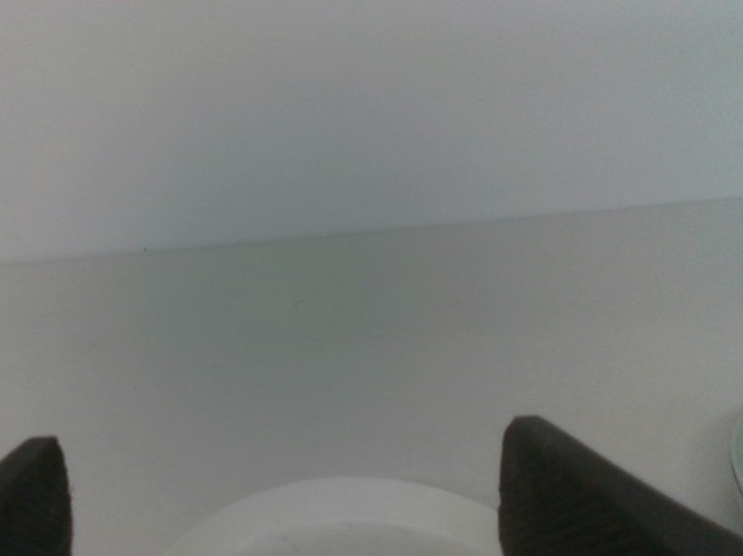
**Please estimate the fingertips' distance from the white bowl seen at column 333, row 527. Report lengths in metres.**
0.243 m

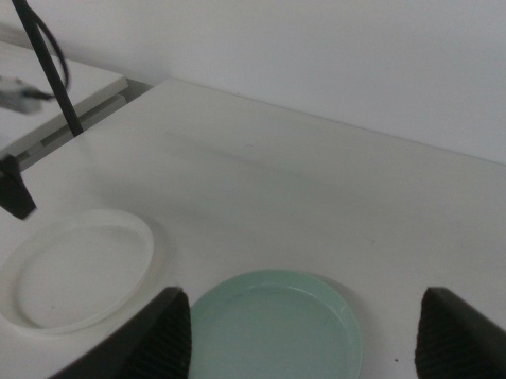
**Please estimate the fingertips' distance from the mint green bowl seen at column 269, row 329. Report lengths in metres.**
0.393 m

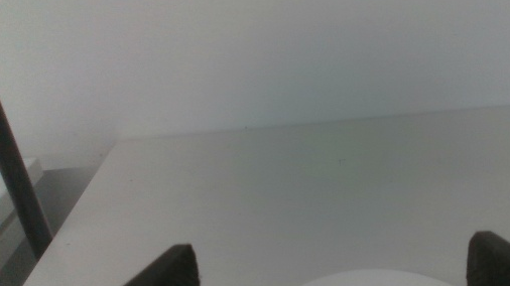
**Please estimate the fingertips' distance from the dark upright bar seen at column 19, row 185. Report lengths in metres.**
0.397 m

